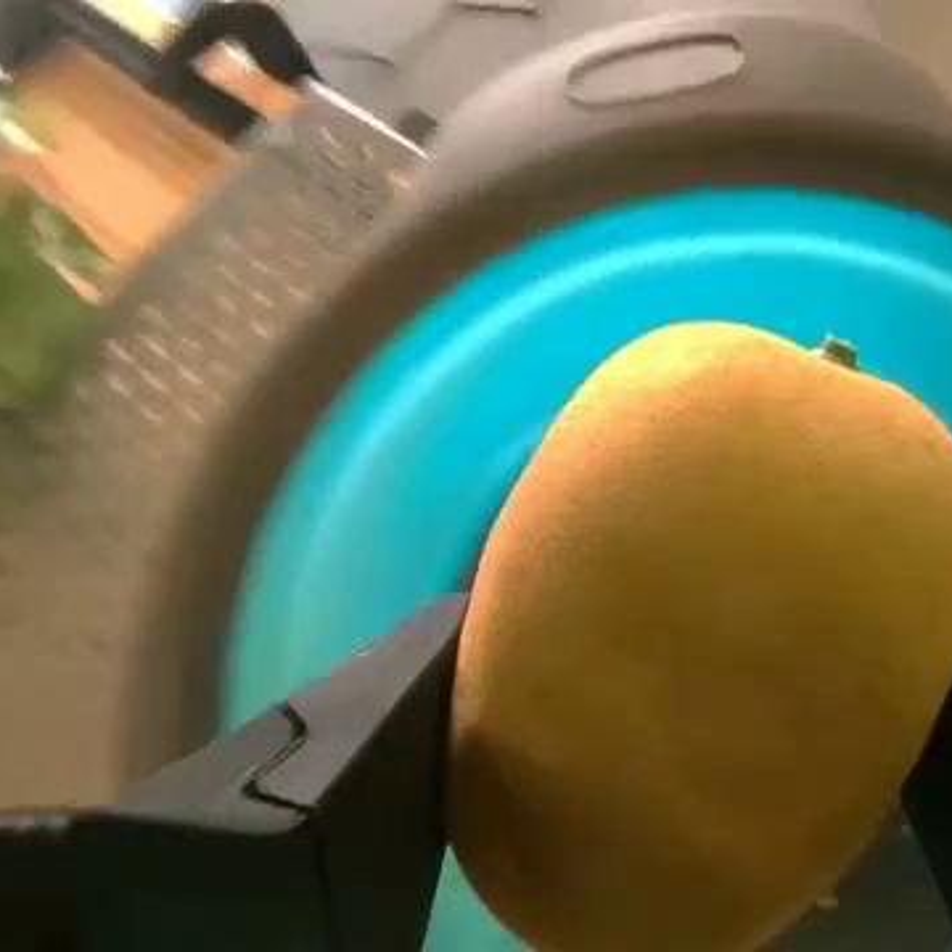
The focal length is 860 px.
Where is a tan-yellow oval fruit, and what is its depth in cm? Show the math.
Position in the image: (717, 635)
Endpoints: (486, 556), (914, 763)
Apparent size = √((914 - 486)² + (763 - 556)²) = 475 px
Actual size ≈ 4.3 cm
Depth = focal length · actual size / apparent size = 860 · 4.3 / 475 = 7.8 cm
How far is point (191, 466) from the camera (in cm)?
15.5
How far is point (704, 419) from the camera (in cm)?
7.4
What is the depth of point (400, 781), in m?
0.074
